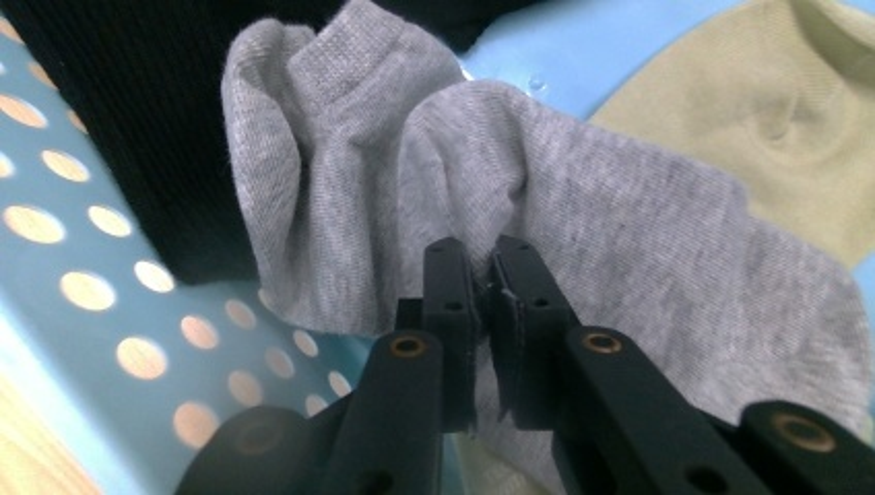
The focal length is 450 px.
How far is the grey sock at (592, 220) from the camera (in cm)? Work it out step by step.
Actual size: about 14.2 cm
Edge pixels: (229, 140), (848, 277)
Size in pixels = sqrt((848 - 229)^2 + (277 - 140)^2) = 634 px
Distance = focal length * actual size / size in pixels = 450 * 14.2 / 634 = 10.1 cm
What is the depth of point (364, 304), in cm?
10.6
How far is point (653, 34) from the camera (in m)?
0.131
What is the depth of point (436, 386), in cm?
6.1
